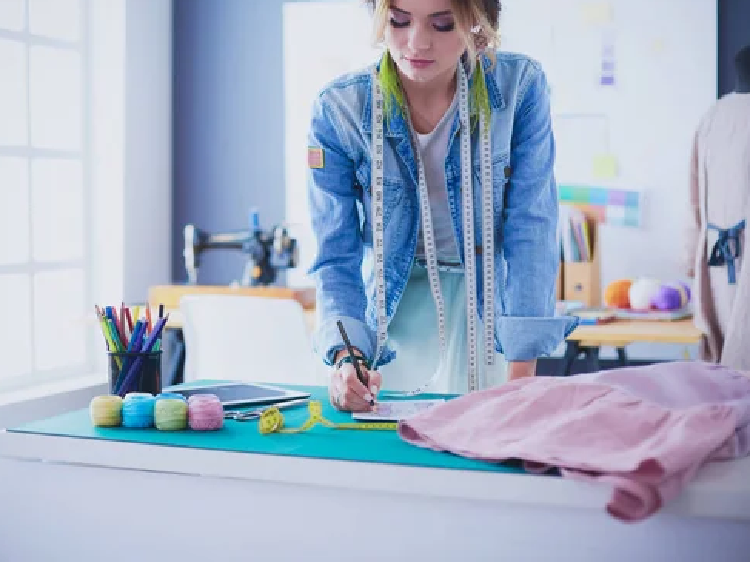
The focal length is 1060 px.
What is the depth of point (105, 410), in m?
1.598
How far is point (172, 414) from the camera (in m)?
1.560
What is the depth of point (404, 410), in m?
1.654
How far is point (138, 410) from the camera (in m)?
1.581
